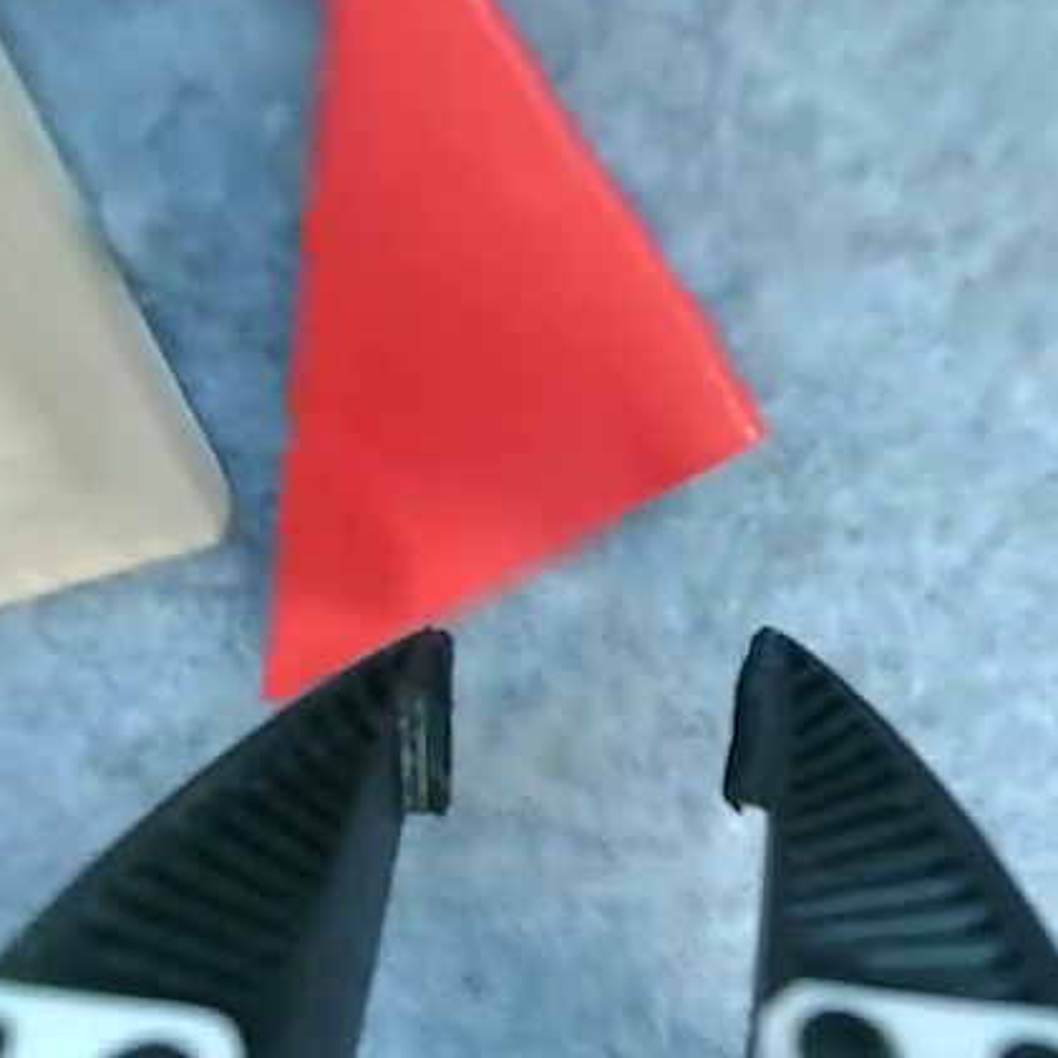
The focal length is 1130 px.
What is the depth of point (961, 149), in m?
0.11
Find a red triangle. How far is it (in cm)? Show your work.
Location: (510, 376)
Edges: (304, 269), (691, 304)
Apparent span = √((691 − 304)² + (304 − 269)²) = 389 px
Physical span ≈ 4.0 cm
Depth = focal length × physical span / apparent span = 1130 × 4.0 / 389 = 11.6 cm
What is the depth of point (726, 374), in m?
0.12
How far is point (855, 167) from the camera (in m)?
0.11
